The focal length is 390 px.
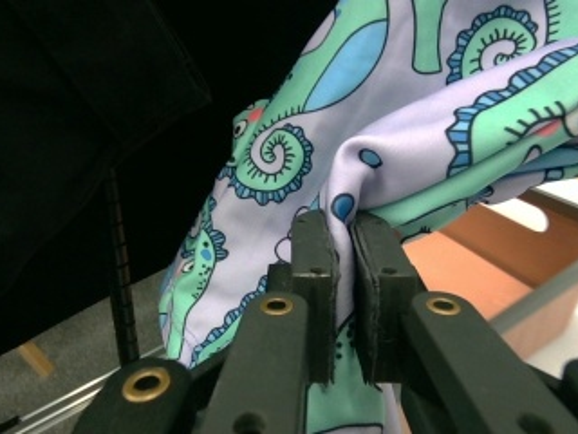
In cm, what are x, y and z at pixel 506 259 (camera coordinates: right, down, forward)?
(19.4, 3.8, 34.0)

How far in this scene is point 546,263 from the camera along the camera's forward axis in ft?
1.000

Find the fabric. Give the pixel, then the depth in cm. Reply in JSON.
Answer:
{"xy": [465, 118], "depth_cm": 9.4}

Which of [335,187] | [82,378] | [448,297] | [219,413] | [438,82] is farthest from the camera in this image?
[82,378]

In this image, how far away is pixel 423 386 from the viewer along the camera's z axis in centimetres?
6.9

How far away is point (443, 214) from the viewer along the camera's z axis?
110 mm

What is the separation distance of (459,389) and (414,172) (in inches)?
2.25

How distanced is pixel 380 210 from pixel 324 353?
46 mm

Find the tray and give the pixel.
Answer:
(555, 263)

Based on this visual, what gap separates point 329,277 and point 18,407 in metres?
1.471

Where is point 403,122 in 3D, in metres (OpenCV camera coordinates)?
(0.030, -0.024, 0.100)

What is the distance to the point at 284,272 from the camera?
0.305 feet

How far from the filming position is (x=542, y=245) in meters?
0.304

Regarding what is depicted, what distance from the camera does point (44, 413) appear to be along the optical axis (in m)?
1.142

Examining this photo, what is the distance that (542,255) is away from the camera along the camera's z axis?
0.305 meters

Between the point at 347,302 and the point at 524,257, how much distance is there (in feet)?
0.978

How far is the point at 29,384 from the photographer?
1.243 meters

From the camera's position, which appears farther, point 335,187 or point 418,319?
point 335,187

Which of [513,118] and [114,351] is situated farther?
[114,351]
